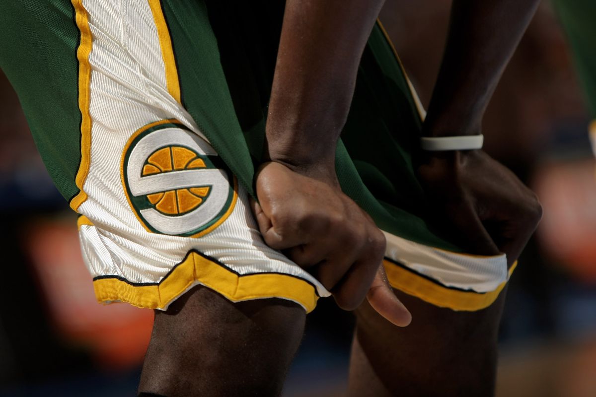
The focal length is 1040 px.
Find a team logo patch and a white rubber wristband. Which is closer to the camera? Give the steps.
Team logo patch: at (176, 181), depth ≈ 93.5 cm
White rubber wristband: at (452, 143), depth ≈ 113.8 cm
Comparison: 93.5 < 113.8
Closer to the camera: team logo patch
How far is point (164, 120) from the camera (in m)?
0.95
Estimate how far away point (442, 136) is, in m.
1.15
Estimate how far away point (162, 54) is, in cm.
95.5
